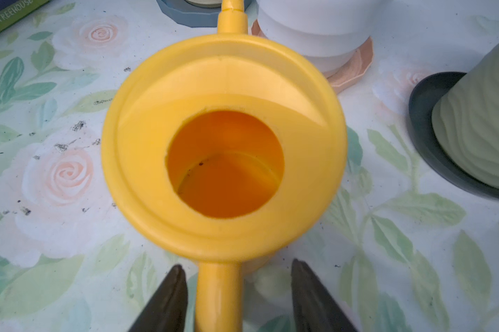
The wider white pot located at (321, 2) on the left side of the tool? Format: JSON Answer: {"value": false}
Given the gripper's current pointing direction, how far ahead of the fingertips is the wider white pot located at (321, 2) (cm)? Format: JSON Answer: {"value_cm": 12.3}
